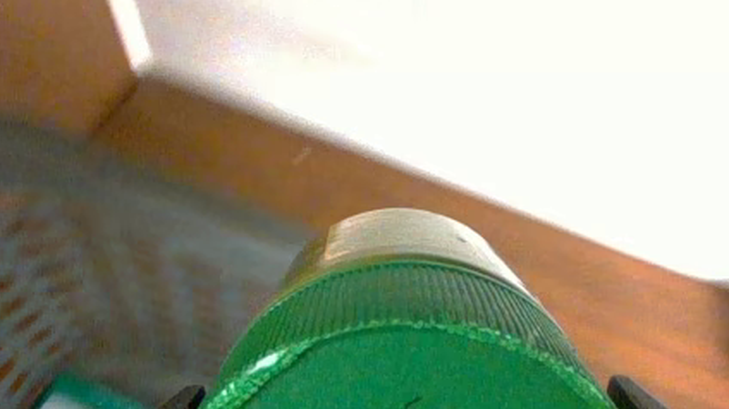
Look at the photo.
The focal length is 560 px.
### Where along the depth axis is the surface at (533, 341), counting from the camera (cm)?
About 7.2 centimeters

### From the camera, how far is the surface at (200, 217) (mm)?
About 263 millimeters

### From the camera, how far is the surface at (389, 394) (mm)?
About 71 millimeters

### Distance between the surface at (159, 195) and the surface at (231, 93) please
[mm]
About 437 millimeters

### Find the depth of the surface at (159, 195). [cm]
About 26.2 centimeters

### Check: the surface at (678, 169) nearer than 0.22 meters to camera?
No

